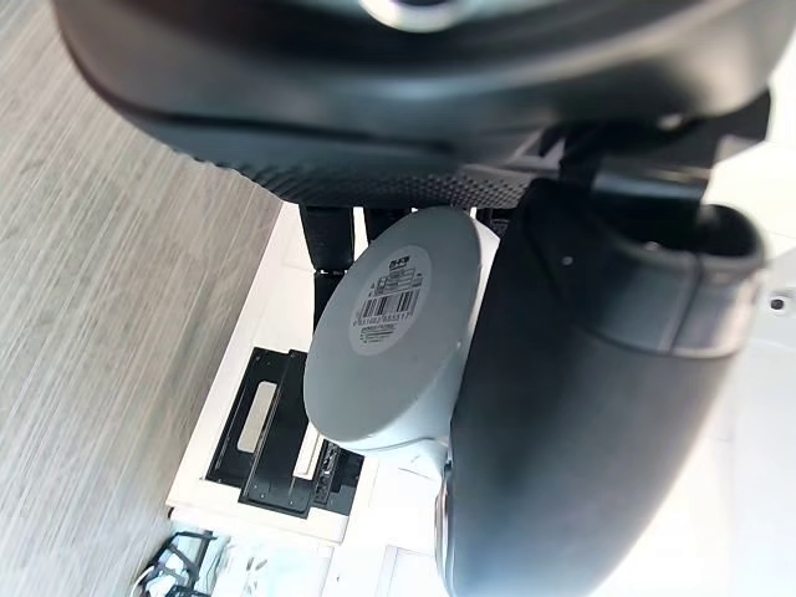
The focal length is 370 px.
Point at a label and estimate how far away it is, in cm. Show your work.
Position in the image: (388, 305)
Edge pixels: (362, 353), (420, 248)
Size in pixels = sqrt((420 - 362)**2 + (353 - 248)**2) = 120 px
Actual size ~ 3.2 cm
Depth = focal length * actual size / size in pixels = 370 * 3.2 / 120 = 9.9 cm
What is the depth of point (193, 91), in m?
0.046
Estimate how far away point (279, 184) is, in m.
0.091
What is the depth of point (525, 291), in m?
0.057
